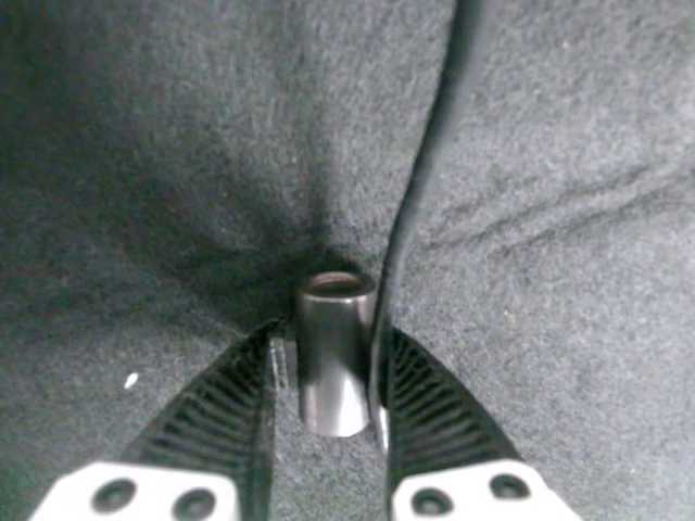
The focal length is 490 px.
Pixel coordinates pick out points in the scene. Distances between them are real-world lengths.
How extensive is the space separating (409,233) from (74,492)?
0.250 ft

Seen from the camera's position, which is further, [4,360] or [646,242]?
[4,360]

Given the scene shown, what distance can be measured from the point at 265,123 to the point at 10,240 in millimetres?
68

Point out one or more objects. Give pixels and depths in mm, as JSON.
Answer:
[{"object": "steel sleeve", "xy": [335, 368], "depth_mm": 108}]

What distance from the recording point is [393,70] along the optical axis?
0.308 feet

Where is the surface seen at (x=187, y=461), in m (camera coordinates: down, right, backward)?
(0.032, -0.028, -0.079)

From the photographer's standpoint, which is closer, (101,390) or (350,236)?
(350,236)

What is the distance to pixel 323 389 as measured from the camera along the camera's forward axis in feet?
0.363

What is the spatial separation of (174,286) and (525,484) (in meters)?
0.087

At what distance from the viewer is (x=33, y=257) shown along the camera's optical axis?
116mm

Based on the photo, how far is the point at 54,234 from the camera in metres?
0.113

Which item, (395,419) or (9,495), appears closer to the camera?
(395,419)

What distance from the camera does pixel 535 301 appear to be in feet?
0.381

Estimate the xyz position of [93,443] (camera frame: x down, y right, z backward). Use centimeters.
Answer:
(5.2, -7.6, -14.0)

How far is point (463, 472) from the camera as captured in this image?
77mm

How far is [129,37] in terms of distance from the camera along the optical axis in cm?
9.4

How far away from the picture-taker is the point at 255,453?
8.4cm

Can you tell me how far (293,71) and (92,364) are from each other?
0.092 meters
